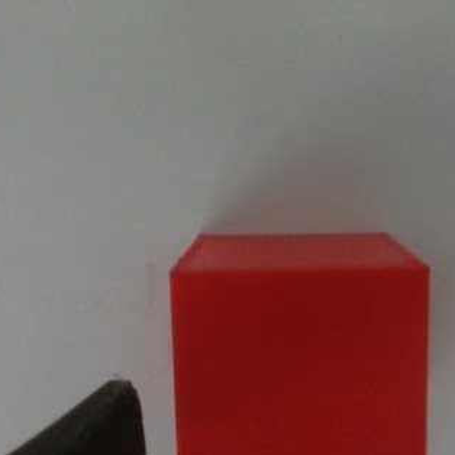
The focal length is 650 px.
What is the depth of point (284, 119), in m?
0.16
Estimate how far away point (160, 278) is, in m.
0.17
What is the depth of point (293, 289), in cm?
11.9
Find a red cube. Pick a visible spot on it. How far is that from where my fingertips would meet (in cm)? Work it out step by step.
Where the fingertips would meet: pixel (338, 440), depth ~ 11.9 cm
Red cube: pixel (300, 373), depth ~ 12.1 cm
Ahead = object depth - fingertip depth = 12.1 - 11.9 = 0.2 cm
Right of the fingertips ~ -0.7 cm
Down from the fingertips ~ -1.2 cm
Total distance = sqrt(ahead**2 + right**2 + down**2) = sqrt(0.2**2 + (-0.7)**2 + (-1.2)**2) = 1.4 cm
